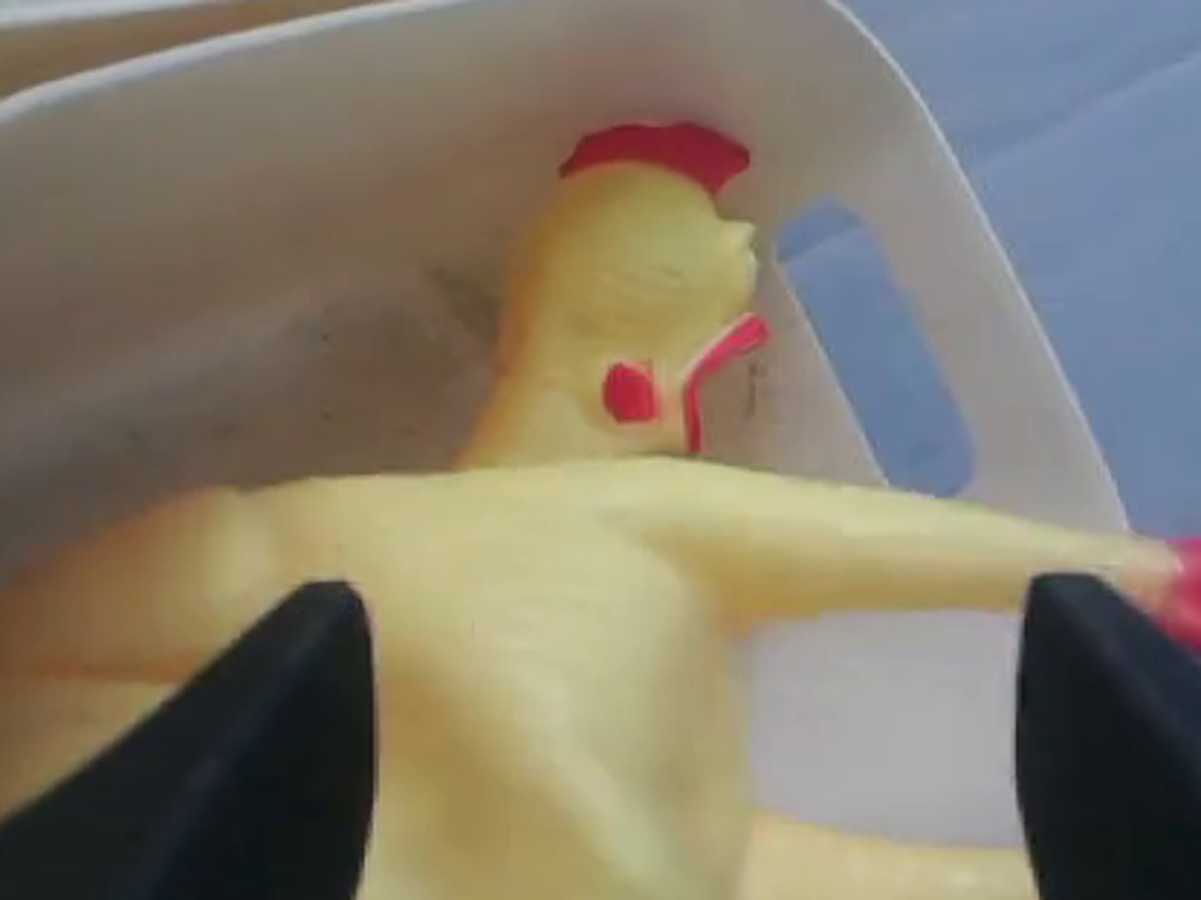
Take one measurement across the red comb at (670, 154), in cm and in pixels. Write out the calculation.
True size ≈ 4.1 cm
Edge pixels: (581, 142), (747, 165)
Size in pixels = √((747 − 581)² + (165 − 142)²) = 168 px
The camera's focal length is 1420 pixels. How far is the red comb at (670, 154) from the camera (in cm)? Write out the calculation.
Depth = focal length × true size ÷ size in pixels = 1420 × 4.1 ÷ 168 = 34.7 cm
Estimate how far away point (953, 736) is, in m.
0.299
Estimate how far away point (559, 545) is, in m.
0.231
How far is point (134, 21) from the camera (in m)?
0.163
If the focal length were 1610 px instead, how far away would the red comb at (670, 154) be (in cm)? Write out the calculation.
Depth = focal length × true size ÷ size in pixels = 1610 × 4.1 ÷ 168 = 39.3 cm
